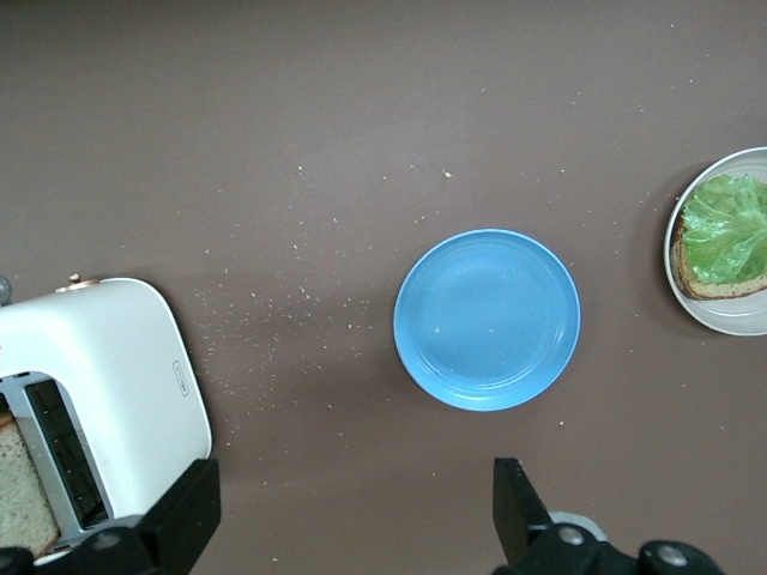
[request] Which way should a virtual pan shift the view, left or right, so that the toaster drifts toward the centre?
[reply] left
[request] Moving the toaster which way, right or left, would make it less off-centre in the picture?
[reply] right
